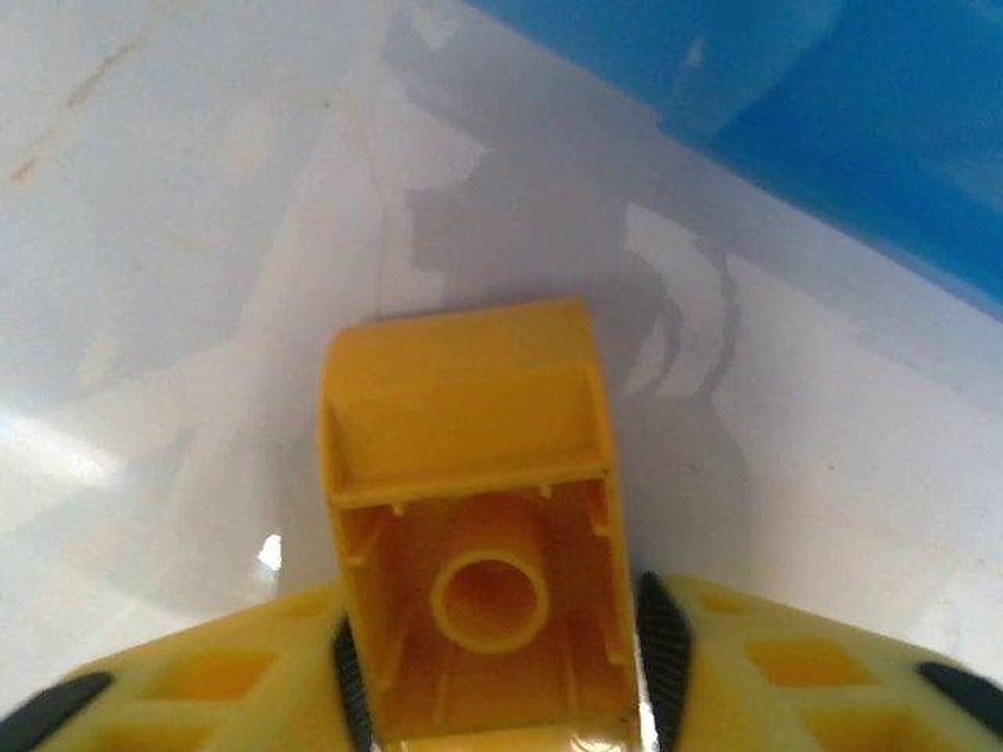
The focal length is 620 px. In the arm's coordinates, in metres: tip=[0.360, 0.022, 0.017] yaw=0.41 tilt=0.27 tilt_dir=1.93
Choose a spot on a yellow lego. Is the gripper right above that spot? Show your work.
Yellow lego: pixel (478, 625)
Going straight down, the gripper lands at: (512, 604)
Offset right in the picture ≈ -0.004 m
Offset up in the picture ≈ 0.007 m, ignoring height (the point only appears below the landing spot because of the viewpoint)
Picture right, in the arm's axes = (cos(yaw), sin(yaw)) = (cos(0.41), sin(0.41)) = (0.917, 0.399)
Picture up, in the arm's axes = (-sin(yaw), cos(yaw)) = (-0.399, 0.917)
Move = offset right * picture right + offset up * picture up = -0.004 * (0.917, 0.399) + 0.007 * (-0.399, 0.917) = (-0.006, 0.005) m
Target = tip + move = (0.360, 0.022) + (-0.006, 0.005) = (0.354, 0.027) m
Distance to move = sqrt((-0.006)^2 + 0.005^2) = 0.008 m
Lined up (within 0.02 m)? 0.008 < 0.02, so yes
